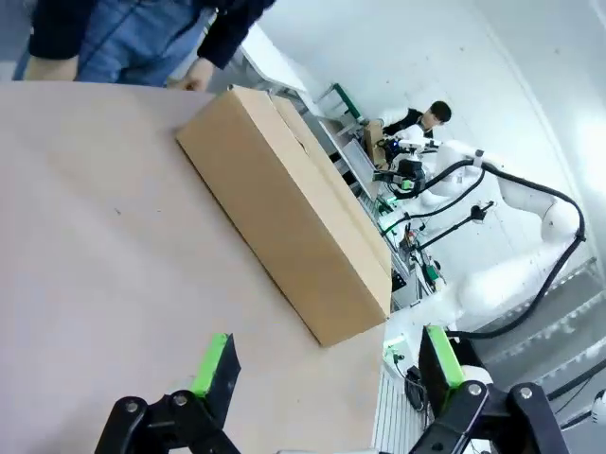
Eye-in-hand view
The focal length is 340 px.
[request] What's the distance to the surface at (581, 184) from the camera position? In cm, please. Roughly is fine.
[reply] 271 centimetres
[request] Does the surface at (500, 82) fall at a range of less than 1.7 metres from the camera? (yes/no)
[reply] No
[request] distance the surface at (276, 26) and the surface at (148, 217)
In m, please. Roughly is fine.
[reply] 3.08 metres
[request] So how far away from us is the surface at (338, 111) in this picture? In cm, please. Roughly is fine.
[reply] 220 centimetres
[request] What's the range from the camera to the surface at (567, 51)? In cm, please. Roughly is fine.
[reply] 221 centimetres
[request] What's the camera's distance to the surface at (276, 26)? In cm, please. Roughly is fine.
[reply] 275 centimetres
